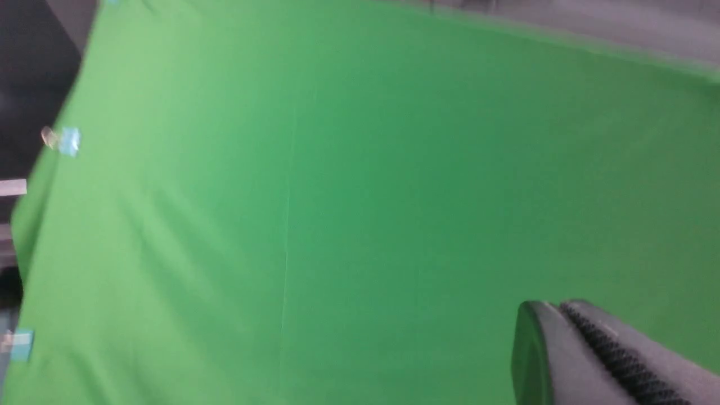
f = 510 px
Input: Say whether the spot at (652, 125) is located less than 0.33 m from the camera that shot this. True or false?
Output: False.
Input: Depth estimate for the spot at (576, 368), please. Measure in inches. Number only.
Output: 3.5
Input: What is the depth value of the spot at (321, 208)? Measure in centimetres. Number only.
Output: 47.3
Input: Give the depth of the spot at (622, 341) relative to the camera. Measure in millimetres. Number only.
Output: 96
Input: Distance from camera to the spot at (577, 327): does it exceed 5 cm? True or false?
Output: True.
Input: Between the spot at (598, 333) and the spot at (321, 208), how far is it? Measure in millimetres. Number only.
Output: 384
